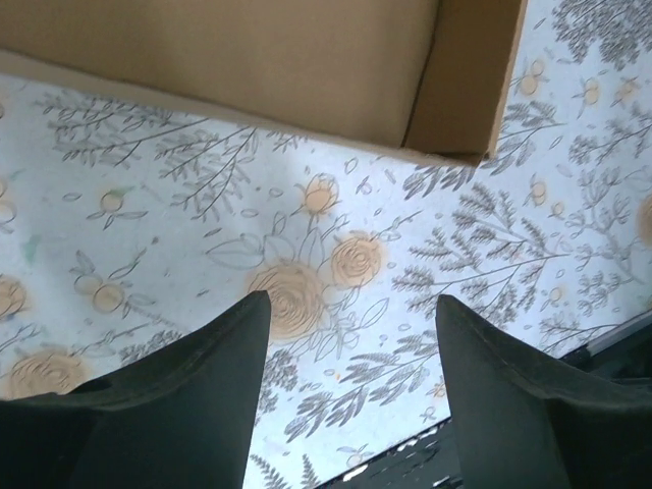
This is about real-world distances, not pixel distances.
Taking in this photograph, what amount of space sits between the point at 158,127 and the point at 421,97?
12.3cm

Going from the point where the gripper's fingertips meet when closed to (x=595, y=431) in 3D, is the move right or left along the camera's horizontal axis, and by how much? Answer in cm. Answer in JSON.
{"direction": "right", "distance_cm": 2.2}

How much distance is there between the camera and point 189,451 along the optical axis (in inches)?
3.25

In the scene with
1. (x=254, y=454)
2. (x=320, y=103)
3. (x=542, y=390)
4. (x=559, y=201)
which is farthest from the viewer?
(x=559, y=201)

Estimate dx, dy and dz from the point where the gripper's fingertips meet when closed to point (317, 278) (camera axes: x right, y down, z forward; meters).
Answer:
(-0.014, -0.003, 0.073)

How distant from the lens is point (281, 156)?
0.208 metres

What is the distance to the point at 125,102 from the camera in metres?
0.187

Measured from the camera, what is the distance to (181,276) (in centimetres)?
20.4

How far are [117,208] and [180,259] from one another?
0.033 metres

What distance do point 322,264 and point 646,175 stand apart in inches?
8.96

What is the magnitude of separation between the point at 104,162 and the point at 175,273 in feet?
0.180

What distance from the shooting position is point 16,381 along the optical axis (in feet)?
0.633

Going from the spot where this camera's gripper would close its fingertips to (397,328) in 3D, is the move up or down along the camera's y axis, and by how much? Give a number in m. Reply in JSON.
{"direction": "down", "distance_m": 0.026}

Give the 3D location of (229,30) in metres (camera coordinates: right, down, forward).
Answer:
(-0.041, -0.092, 0.192)

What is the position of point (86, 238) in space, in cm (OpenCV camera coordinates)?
(-10.0, -0.2, 19.1)

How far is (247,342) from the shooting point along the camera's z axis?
4.78 inches

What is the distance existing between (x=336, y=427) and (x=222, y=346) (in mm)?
161

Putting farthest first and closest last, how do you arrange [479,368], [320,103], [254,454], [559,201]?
[559,201], [254,454], [320,103], [479,368]

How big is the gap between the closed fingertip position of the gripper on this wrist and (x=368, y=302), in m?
0.085

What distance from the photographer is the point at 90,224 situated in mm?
191

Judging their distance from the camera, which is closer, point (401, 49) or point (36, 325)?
point (36, 325)

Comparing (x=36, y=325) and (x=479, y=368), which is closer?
(x=479, y=368)

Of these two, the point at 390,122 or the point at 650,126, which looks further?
the point at 650,126

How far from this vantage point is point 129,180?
0.630ft

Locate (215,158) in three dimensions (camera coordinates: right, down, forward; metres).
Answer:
(-0.049, -0.038, 0.200)

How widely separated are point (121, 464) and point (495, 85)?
16.8 cm

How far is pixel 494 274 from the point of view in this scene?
252 millimetres
